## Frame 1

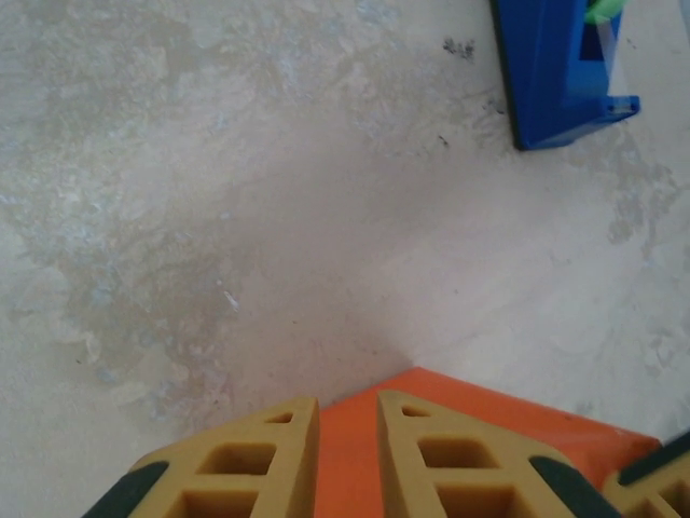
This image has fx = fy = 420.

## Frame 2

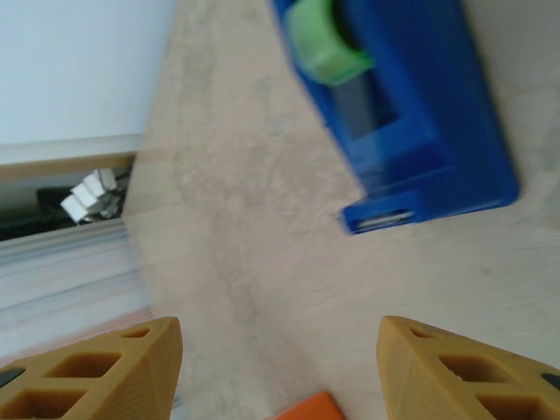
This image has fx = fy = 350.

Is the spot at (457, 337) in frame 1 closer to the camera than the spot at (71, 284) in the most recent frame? yes
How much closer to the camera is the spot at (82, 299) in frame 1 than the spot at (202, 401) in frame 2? 18.0 inches
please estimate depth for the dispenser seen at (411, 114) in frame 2 around 5.5 inches
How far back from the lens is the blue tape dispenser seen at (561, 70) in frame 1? around 11.2 inches
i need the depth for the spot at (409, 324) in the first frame around 11.1 inches
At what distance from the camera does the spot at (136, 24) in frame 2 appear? around 18.7 inches
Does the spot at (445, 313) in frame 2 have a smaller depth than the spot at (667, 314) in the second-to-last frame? yes
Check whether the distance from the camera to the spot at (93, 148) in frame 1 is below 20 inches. yes
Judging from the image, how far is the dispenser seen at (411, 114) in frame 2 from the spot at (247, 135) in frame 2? around 8.8 inches
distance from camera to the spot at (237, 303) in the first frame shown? around 9.2 inches
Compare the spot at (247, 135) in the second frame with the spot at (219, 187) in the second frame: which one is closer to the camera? the spot at (247, 135) in the second frame
